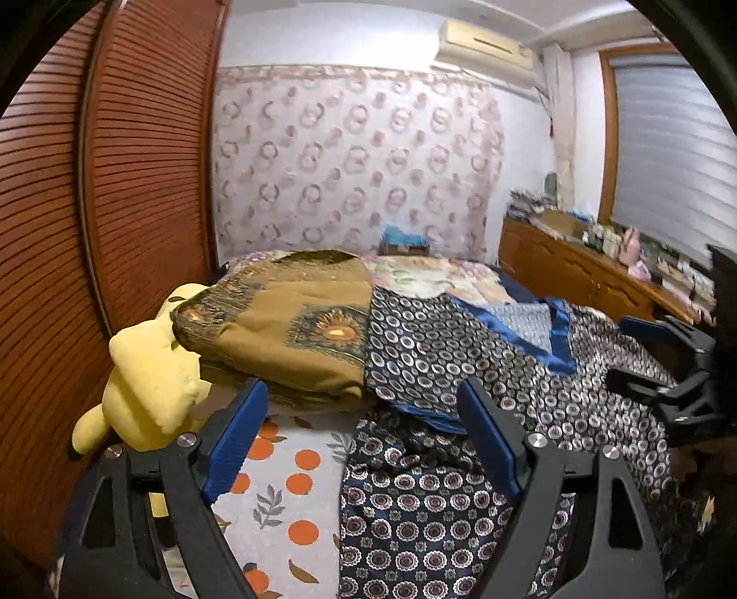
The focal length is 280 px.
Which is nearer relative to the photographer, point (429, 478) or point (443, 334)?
point (429, 478)

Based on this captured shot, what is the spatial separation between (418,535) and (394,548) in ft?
0.061

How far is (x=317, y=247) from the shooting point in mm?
2133

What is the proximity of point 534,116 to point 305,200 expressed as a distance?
2116 millimetres

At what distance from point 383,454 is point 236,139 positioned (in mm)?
2236

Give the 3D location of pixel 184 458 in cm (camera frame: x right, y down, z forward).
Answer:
(-4.9, 4.1, 6.0)

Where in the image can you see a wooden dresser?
(576, 272)

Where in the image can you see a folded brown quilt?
(286, 337)

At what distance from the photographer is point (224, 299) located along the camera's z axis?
0.296m

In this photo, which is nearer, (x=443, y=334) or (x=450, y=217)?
(x=443, y=334)

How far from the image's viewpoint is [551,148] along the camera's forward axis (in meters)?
1.805

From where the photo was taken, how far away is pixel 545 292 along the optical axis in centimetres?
167.6

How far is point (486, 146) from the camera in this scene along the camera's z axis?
1828 millimetres

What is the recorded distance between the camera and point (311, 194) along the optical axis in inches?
76.91

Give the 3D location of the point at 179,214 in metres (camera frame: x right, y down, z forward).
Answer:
(-0.672, -0.354, 0.857)

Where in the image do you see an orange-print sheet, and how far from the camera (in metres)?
[286, 484], 0.184 metres

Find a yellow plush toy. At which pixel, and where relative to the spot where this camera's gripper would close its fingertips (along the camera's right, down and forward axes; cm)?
(148, 387), offset (-30.8, 7.7, 18.5)

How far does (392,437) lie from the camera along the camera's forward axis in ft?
0.713

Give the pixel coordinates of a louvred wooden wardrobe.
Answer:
[115, 161]

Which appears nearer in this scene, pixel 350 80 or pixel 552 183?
pixel 350 80

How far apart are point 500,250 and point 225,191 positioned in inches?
91.19

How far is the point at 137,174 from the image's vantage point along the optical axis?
551 millimetres
